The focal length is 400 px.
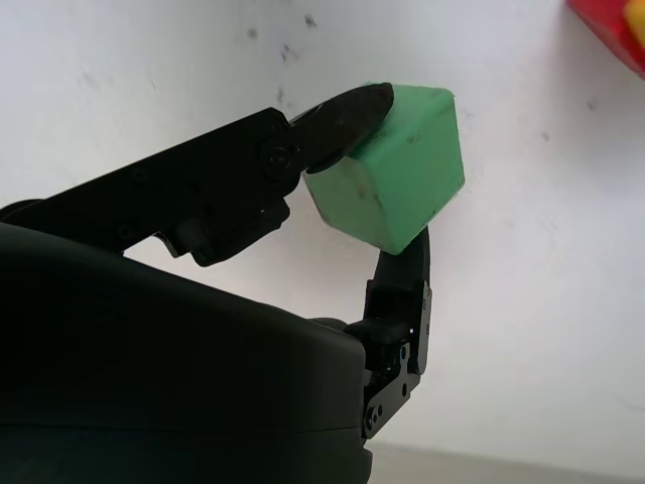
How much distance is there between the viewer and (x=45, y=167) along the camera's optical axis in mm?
271

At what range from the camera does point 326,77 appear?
0.22m

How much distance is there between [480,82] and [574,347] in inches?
12.07

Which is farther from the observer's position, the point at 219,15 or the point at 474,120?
the point at 474,120

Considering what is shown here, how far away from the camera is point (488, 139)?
0.24m

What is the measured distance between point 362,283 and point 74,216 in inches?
11.33

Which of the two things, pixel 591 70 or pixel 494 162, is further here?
pixel 494 162

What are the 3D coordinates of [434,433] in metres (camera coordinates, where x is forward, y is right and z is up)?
(0.573, 0.151, -0.276)

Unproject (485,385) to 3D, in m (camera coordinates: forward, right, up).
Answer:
(0.456, 0.178, -0.165)

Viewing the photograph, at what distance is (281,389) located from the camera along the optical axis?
73 mm

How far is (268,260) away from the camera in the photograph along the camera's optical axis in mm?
324

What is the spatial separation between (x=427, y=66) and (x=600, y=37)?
0.266ft

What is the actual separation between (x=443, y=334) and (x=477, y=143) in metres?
0.21

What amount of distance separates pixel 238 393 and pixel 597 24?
0.20 metres

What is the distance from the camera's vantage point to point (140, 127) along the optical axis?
0.24 metres

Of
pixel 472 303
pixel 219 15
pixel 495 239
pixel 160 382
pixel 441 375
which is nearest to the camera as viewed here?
pixel 160 382

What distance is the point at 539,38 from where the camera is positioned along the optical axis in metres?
0.20

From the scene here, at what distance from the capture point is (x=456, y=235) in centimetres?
29.3

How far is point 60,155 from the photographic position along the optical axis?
264 mm

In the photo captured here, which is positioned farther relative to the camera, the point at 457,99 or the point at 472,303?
the point at 472,303

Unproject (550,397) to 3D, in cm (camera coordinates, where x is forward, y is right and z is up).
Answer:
(47.0, 26.3, -18.5)

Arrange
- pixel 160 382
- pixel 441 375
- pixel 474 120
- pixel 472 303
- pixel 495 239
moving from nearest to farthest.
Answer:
pixel 160 382, pixel 474 120, pixel 495 239, pixel 472 303, pixel 441 375

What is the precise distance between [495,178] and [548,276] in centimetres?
11.7
